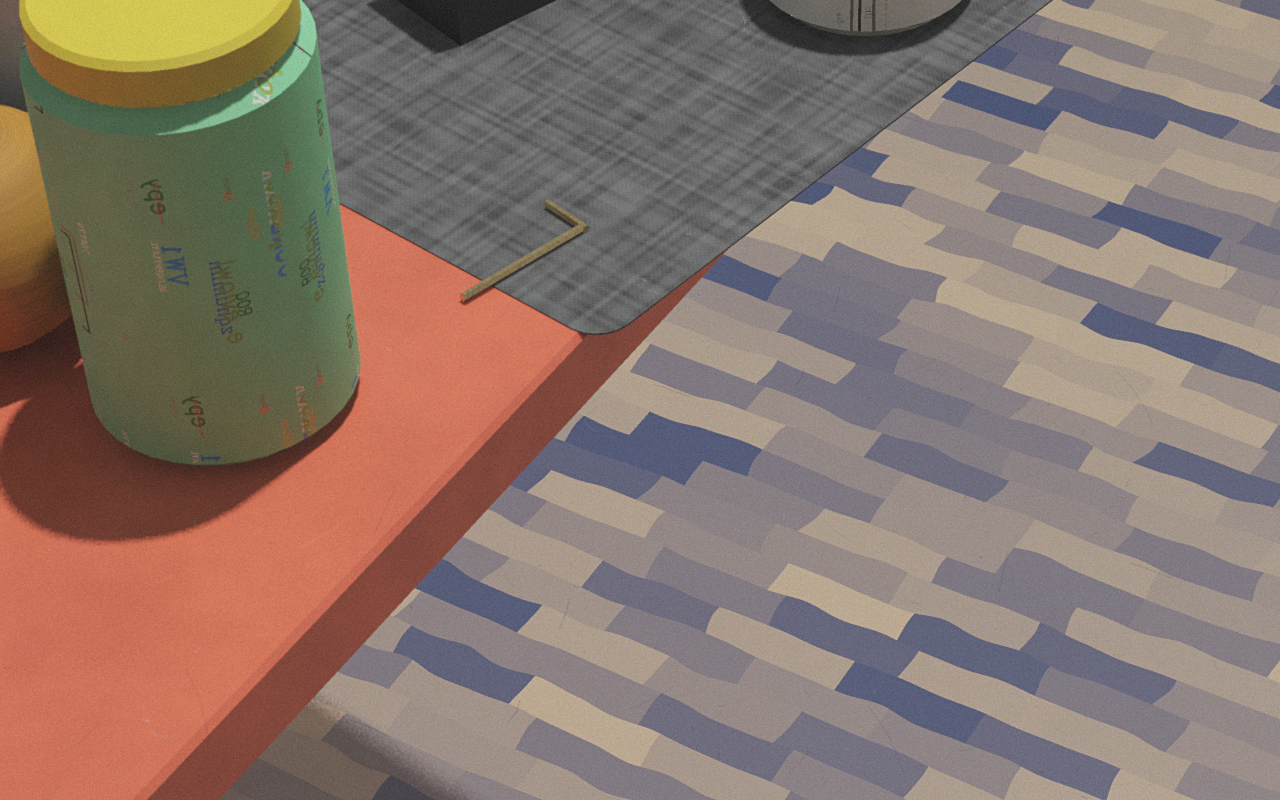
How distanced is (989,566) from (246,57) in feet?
3.934

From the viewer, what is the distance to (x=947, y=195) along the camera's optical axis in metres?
2.202

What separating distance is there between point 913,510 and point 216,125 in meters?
1.220

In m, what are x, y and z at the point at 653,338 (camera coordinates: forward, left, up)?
(2.092, -0.010, 0.044)

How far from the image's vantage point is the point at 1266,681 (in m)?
1.822

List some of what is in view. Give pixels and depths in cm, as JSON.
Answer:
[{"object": "hex key", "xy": [533, 254], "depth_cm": 92.0}]

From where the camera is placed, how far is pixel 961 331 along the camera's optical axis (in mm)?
2084

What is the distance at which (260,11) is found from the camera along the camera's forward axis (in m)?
0.776

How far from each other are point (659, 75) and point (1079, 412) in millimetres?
1069

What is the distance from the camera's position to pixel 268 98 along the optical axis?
780mm

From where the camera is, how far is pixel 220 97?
0.775 meters

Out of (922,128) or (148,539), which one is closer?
(148,539)

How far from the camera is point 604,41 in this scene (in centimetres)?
101.0

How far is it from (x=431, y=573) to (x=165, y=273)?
1.131 m

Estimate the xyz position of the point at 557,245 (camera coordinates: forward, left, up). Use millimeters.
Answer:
(924, 26, 49)

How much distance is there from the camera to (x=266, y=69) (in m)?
0.782

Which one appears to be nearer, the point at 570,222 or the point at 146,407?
the point at 146,407

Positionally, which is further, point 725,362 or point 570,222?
point 725,362
